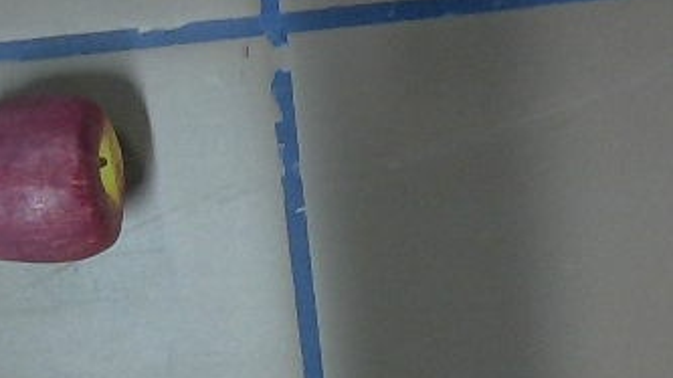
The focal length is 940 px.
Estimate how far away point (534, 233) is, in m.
0.457
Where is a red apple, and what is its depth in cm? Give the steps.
Pixel: (35, 160)
Edge pixels: (35, 96), (35, 261)
Apparent span = 261 - 96 = 165 px
Real span ≈ 7.0 cm
Depth = focal length × real span / apparent span = 940 × 7.0 / 165 = 39.9 cm
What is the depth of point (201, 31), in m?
0.436
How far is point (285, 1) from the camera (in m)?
0.432
